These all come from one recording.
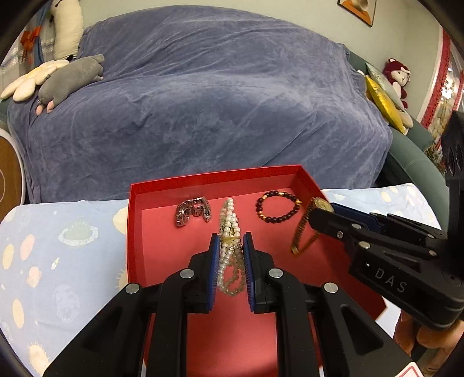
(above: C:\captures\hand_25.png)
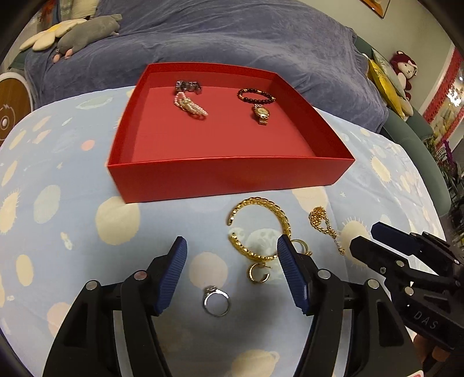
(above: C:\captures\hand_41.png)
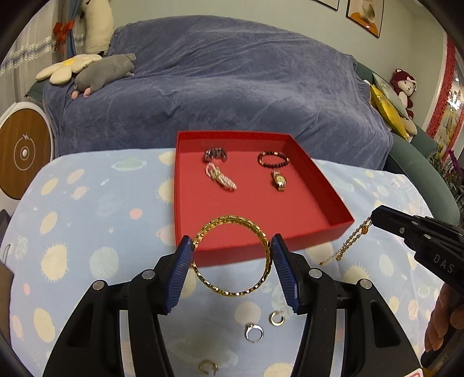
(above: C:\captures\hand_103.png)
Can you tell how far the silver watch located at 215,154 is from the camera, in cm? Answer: 34.6 cm
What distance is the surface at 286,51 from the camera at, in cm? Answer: 90.7 cm
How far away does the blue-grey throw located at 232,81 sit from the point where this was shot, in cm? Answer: 81.8 cm
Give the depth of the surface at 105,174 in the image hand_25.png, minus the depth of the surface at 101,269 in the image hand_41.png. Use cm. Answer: 51.9 cm
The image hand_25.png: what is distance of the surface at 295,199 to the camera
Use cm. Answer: 26.8 cm
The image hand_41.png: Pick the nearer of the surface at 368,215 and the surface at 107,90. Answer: the surface at 368,215
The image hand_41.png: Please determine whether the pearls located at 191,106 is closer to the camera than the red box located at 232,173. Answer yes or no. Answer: no
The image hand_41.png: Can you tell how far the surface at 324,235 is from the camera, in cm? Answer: 16.8 cm
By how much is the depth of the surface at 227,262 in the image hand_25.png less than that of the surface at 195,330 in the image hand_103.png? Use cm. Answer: 3.2 cm
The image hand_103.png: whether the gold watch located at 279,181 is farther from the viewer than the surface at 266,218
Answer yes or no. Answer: yes
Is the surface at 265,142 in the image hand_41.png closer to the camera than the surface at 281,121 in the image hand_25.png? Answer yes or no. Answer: yes
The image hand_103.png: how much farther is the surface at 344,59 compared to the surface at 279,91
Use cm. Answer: 19.2 cm
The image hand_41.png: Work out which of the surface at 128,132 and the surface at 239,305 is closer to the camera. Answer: the surface at 239,305
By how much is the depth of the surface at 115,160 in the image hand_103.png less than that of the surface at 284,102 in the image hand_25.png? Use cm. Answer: 32.3 cm
